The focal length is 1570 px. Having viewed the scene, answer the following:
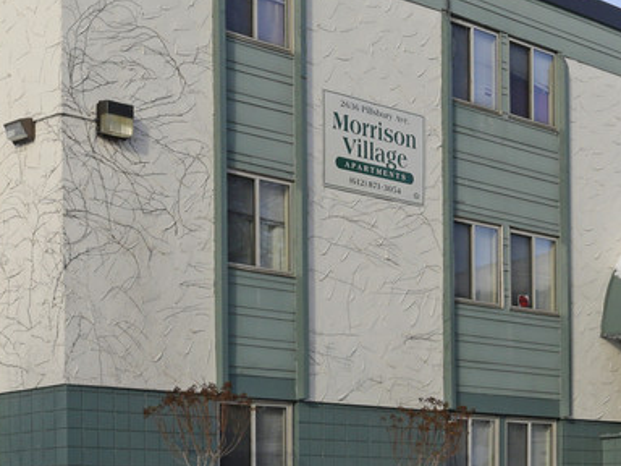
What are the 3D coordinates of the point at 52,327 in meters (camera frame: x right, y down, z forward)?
(-2.87, 1.05, 17.38)

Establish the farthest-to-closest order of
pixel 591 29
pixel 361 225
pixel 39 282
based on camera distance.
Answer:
pixel 591 29 → pixel 361 225 → pixel 39 282

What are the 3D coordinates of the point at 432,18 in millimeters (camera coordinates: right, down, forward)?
(1775, -3119, 22730)

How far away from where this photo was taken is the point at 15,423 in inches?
705

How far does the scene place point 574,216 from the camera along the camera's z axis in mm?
25284

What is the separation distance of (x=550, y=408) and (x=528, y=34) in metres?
5.81

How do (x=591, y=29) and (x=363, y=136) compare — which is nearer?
(x=363, y=136)

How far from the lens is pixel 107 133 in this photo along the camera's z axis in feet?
58.3

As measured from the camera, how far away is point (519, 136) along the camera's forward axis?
24270 millimetres

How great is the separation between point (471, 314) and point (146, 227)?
649cm

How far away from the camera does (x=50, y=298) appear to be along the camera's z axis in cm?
1739

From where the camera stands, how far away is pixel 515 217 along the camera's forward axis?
948 inches

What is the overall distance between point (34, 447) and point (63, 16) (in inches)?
191

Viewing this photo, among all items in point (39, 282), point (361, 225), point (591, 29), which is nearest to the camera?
point (39, 282)

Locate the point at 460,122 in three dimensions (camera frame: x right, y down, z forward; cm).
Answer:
(220, -164, 2311)

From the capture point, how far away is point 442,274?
22.3m

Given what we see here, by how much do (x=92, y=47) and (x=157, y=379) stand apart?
391 centimetres

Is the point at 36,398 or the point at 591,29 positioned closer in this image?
the point at 36,398

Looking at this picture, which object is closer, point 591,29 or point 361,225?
point 361,225

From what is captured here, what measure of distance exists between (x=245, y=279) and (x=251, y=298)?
0.26 m

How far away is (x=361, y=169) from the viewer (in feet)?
69.7

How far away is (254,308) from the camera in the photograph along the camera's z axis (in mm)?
19537

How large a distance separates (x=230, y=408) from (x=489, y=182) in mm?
6459
